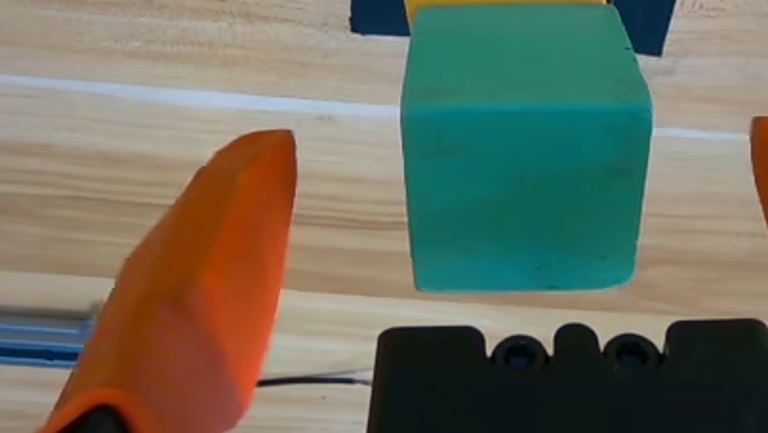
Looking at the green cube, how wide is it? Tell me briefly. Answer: In reality, the green cube is 3.9 centimeters wide.
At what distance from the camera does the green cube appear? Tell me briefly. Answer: The camera is separated from the green cube by 11.8 centimeters.
